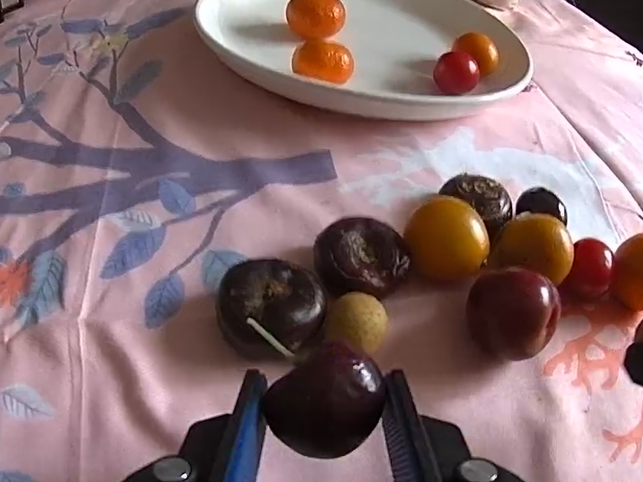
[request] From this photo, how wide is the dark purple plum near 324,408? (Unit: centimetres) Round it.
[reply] Approximately 3 cm.
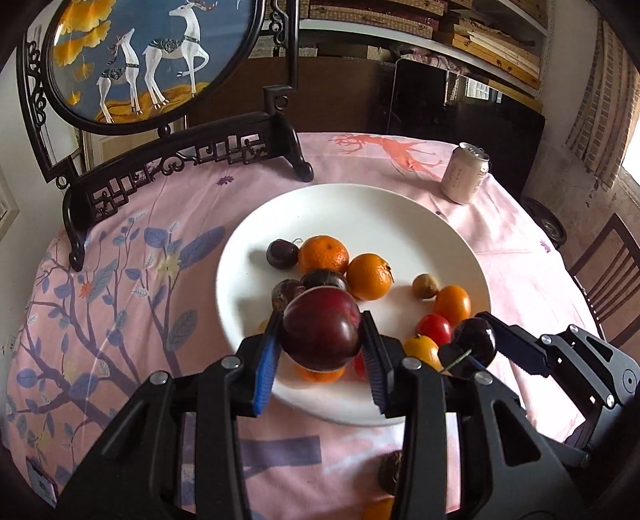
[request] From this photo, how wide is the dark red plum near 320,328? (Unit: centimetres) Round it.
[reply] Approximately 3 cm.
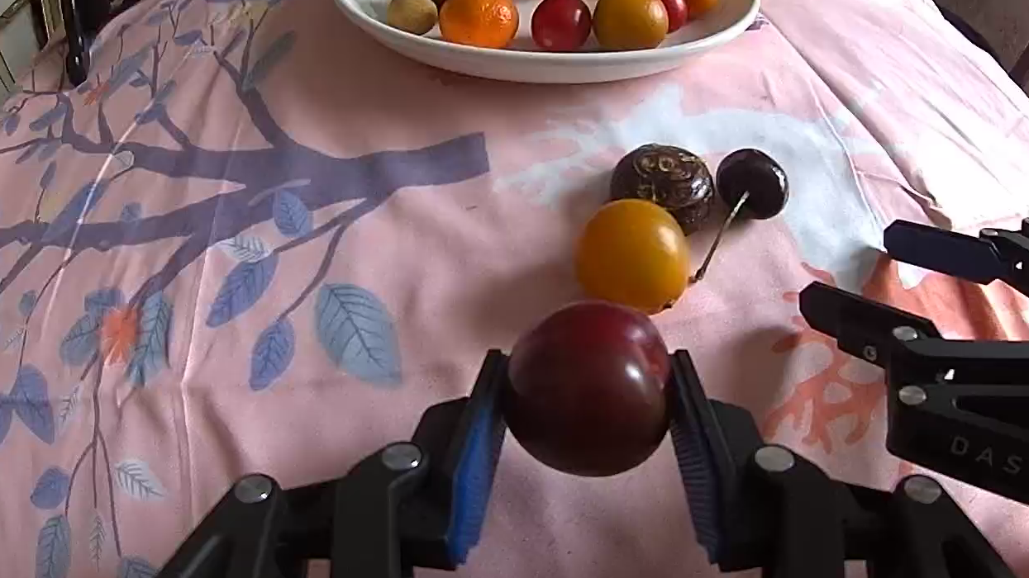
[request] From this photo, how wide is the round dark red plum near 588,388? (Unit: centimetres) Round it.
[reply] Approximately 3 cm.
